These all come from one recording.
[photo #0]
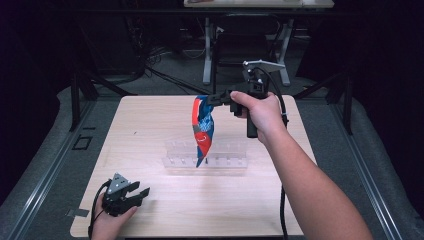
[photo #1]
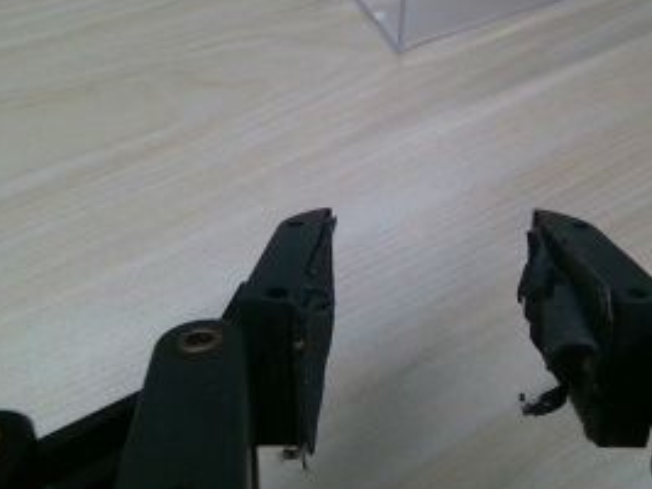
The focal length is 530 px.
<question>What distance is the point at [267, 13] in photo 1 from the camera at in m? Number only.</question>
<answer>0.205</answer>
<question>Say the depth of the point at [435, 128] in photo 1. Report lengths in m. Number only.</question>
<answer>0.173</answer>
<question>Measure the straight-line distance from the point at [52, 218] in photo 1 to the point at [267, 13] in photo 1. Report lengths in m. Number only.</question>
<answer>0.108</answer>
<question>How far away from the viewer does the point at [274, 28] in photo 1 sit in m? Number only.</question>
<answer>0.201</answer>
